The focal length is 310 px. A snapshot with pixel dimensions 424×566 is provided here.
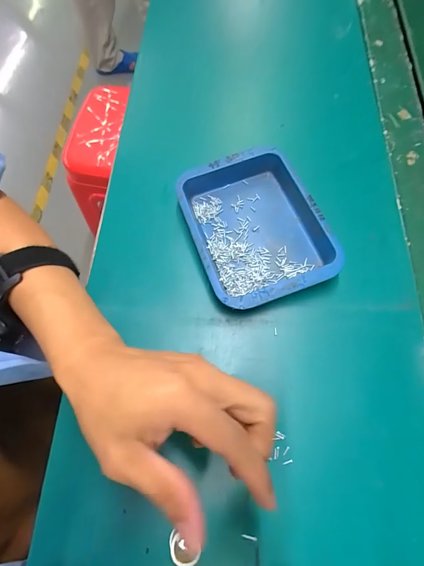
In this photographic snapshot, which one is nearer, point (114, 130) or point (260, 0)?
point (260, 0)

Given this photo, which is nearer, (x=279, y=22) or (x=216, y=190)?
(x=216, y=190)

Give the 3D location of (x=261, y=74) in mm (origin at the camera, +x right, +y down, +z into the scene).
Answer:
(109, -460, 683)

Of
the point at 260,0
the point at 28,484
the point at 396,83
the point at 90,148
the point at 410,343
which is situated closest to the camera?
the point at 410,343

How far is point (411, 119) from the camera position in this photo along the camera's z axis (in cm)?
35.6

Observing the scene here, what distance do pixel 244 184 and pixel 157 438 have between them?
0.856ft

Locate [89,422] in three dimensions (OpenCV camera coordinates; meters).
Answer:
(-0.068, 0.077, 0.171)

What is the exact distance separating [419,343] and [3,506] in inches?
15.33

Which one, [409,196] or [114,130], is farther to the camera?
[114,130]

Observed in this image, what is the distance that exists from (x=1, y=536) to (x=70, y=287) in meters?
0.229

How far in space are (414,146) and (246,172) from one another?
0.189 meters

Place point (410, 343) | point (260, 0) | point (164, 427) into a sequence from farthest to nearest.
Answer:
point (260, 0), point (410, 343), point (164, 427)

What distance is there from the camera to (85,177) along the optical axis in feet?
2.295

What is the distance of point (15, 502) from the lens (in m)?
0.284

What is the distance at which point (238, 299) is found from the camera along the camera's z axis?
10.28 inches

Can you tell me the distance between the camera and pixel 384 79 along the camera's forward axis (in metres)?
0.377

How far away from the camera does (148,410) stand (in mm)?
157

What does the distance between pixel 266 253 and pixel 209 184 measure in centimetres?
9.7

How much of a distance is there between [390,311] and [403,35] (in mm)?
385

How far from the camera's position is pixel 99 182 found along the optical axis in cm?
70.6

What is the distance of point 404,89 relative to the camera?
0.372 meters

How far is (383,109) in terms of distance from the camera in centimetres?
36.0

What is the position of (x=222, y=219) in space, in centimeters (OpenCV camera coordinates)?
(1.1, -6.4, 31.4)
